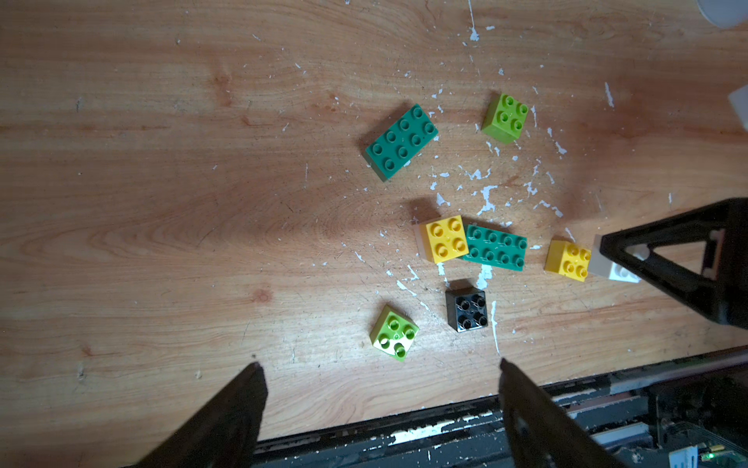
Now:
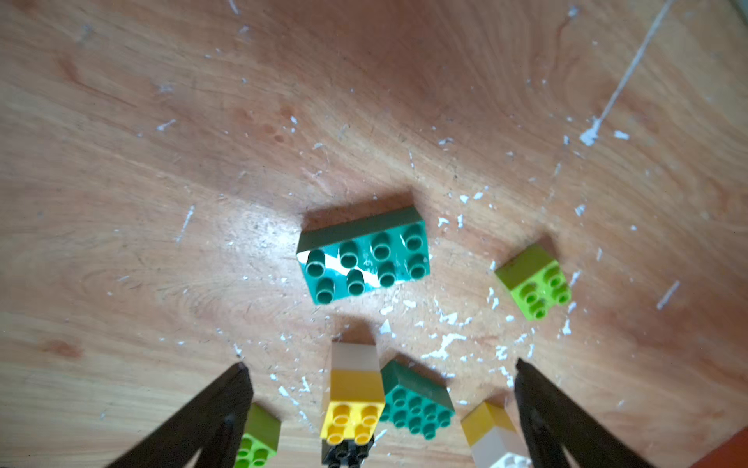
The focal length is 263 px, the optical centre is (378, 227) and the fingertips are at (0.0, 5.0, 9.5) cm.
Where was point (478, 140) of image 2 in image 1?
[422, 65]
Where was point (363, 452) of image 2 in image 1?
[481, 311]
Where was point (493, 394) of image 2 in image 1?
[554, 230]
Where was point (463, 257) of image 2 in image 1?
[456, 129]
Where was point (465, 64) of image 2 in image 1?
[396, 38]
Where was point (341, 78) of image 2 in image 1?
[348, 70]
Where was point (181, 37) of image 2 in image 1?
[282, 87]
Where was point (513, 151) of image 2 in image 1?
[443, 61]
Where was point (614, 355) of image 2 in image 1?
[618, 155]
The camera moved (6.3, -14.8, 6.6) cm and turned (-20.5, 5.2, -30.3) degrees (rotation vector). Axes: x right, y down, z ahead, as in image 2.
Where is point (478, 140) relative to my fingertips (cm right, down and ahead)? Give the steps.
In image 1: (422, 65)
Lens distortion: small, but non-square pixels can throw off triangulation
Estimated depth ≈ 13.5 cm
Right of the camera ≈ 5.2 cm
Down from the camera ≈ -4.1 cm
Offset = (right, down, depth) - fingertips = (5.2, -4.1, 13.5) - (0.0, 5.0, 9.5) = (5.2, -9.1, 4.0) cm
If I closed now, would that point be between the fingertips? no
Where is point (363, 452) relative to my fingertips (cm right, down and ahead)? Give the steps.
In image 1: (481, 311)
Lens distortion: small
Without the rotation = (481, 311) rotated by (20.5, -5.2, 30.3) degrees = (421, 248)
Parallax in y = 248 - 452 = -204 px
Pixels from centre = 248 - 227 = 21 px
Depth = (focal length · move down - pixels from centre · move ahead) / parallax = (263 · (-14.8) - 21 · 6.6) / (-204) = (-3892.4 - 138.6) / (-204) = -4031 / (-204) = 19.8 cm
Right of the camera ≈ -1.1 cm
Down from the camera ≈ 15.9 cm
Offset = (right, down, depth) - fingertips = (-1.1, 15.9, 19.8) - (0.0, 5.0, 9.5) = (-1.1, 10.9, 10.3) cm
If I closed now, would that point be between the fingertips? no
